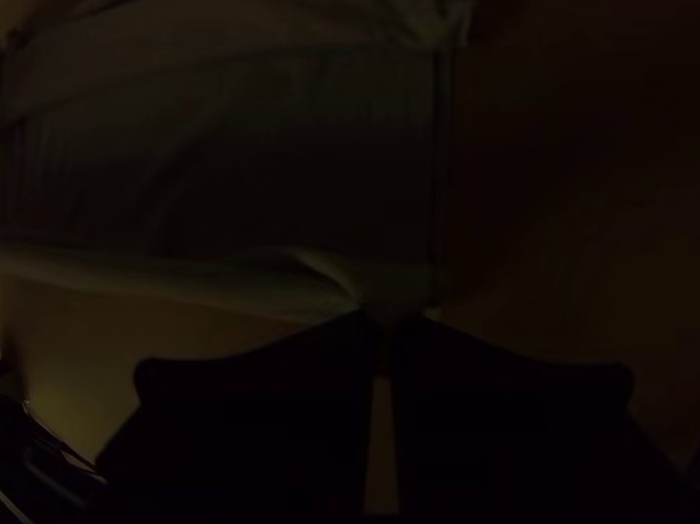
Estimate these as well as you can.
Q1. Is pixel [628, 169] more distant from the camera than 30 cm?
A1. no

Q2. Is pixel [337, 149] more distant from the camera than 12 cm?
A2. yes

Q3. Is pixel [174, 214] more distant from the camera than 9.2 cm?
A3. yes

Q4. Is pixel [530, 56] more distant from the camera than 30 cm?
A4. no

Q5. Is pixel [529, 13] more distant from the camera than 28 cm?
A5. no

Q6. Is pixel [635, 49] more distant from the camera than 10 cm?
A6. yes

